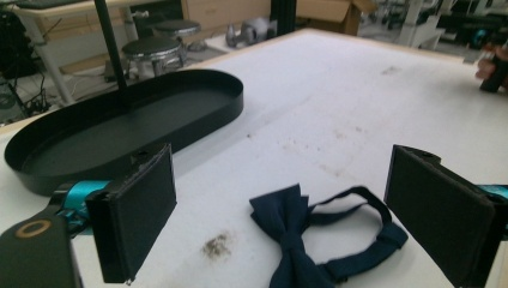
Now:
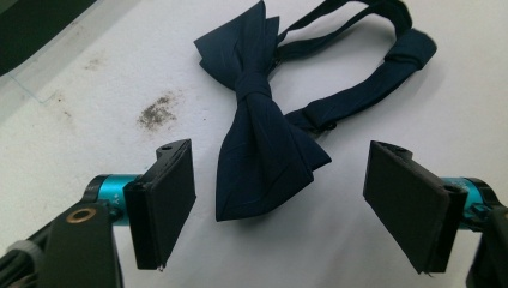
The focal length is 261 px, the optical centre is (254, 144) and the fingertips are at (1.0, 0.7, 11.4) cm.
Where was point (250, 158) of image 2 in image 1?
out of view
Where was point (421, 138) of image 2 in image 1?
out of view
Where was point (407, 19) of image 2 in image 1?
[389, 214]
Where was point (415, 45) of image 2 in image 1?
[394, 232]
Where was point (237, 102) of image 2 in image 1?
[282, 252]
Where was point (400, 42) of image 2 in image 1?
[385, 228]
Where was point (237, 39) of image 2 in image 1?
[280, 204]
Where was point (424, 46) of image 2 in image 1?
[400, 234]
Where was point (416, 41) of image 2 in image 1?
[395, 230]
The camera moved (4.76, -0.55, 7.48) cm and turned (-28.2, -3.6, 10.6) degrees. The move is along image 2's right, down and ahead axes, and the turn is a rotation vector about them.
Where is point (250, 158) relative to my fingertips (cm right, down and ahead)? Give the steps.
In image 1: out of view, so can't triangulate
Depth ~ 10.0 cm
Right of the camera = (x - centre x) * depth / focal length = (250 - 254) * 10.0 / 261 = -0.2 cm
Down from the camera = (y - centre y) * depth / focal length = (158 - 144) * 10.0 / 261 = 0.5 cm
Offset = (right, down, depth) - fingertips = (-0.2, 0.5, 10.0) - (1.0, 0.7, 11.4) = (-1.2, -0.2, -1.4) cm
If I closed now, would that point be between the fingertips? yes
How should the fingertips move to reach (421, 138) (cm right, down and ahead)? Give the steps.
In image 1: out of view, so can't triangulate
Depth ~ 12.4 cm
Right of the camera = (x - centre x) * depth / focal length = (421 - 254) * 12.4 / 261 = 7.9 cm
Down from the camera = (y - centre y) * depth / focal length = (138 - 144) * 12.4 / 261 = -0.3 cm
Offset = (right, down, depth) - fingertips = (7.9, -0.3, 12.4) - (1.0, 0.7, 11.4) = (6.9, -1.0, 1.0) cm
If I closed now, would that point be between the fingertips? no
